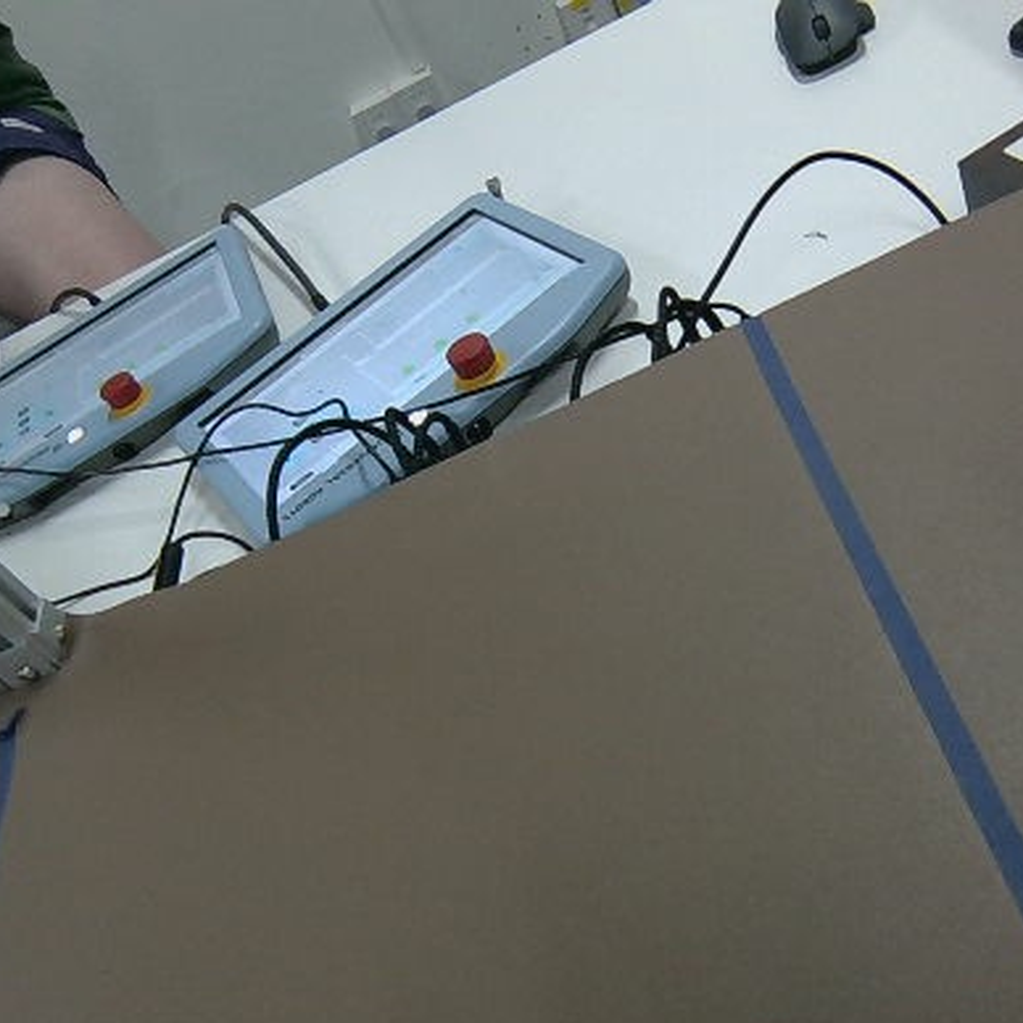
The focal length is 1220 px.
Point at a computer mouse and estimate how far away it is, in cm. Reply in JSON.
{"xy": [818, 51], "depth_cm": 89.8}
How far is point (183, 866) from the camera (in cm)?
48.3
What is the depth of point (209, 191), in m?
2.356
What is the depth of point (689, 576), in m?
0.476
